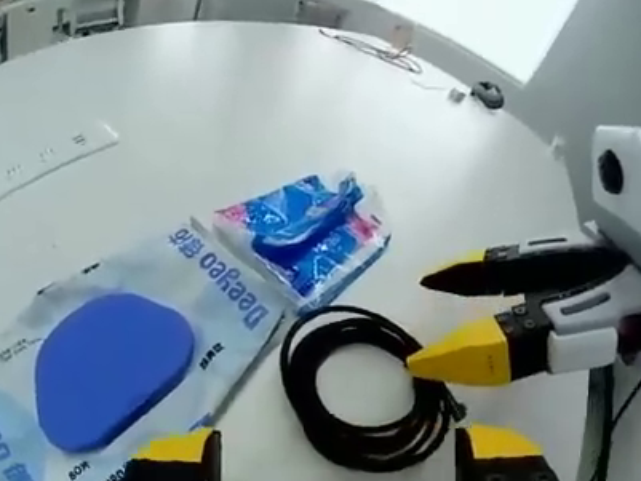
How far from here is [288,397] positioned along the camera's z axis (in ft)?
0.58

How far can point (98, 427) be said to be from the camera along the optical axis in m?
0.13

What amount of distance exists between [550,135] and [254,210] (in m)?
2.06

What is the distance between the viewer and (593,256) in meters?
0.15

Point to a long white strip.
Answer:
(10, 189)

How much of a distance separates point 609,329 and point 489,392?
163 mm

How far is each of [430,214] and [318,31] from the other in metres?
1.16

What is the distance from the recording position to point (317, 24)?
6.395 feet

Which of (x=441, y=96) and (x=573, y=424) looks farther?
(x=441, y=96)

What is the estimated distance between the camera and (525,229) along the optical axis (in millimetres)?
470

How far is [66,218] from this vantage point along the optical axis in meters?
0.22

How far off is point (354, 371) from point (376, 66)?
3.216 feet

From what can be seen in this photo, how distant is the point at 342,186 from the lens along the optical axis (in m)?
0.30

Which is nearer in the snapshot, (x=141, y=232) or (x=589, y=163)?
(x=141, y=232)

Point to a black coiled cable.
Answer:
(360, 385)

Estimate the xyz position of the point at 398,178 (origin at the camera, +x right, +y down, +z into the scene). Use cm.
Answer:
(10.0, -8.2, 42.3)

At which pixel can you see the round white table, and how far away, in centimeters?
(299, 112), 47.5 centimeters

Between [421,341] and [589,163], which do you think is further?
[589,163]

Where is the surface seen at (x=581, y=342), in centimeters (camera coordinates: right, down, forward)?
(10.4, 3.7, 10.0)

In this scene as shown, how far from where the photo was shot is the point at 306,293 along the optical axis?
237 millimetres
